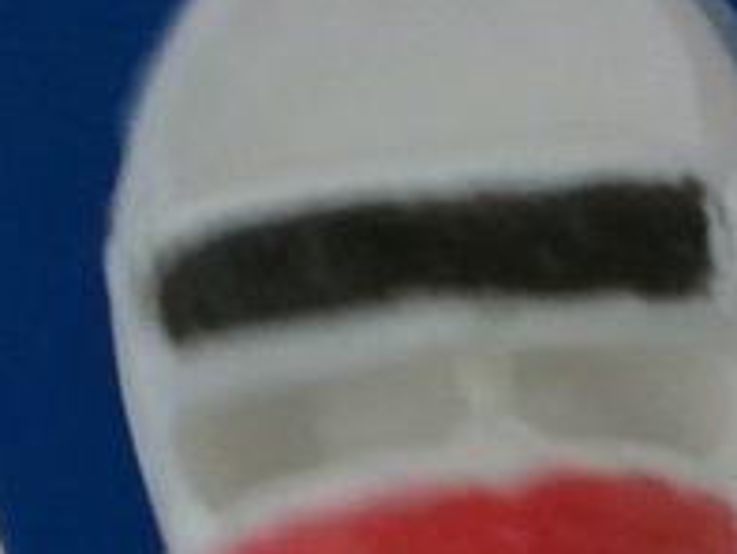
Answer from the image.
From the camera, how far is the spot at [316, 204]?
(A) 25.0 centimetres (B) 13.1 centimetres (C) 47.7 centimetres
(B)

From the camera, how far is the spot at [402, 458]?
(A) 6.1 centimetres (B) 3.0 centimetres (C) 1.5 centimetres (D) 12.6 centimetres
(D)

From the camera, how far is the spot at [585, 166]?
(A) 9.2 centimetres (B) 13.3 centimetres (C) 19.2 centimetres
(B)

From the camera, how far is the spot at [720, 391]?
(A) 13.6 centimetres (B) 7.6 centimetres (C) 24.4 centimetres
(A)

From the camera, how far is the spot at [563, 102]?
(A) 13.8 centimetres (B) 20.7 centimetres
(A)

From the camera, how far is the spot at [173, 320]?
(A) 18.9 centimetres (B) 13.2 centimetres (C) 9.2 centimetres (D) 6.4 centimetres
(B)

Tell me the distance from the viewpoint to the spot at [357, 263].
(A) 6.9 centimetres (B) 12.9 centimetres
(B)

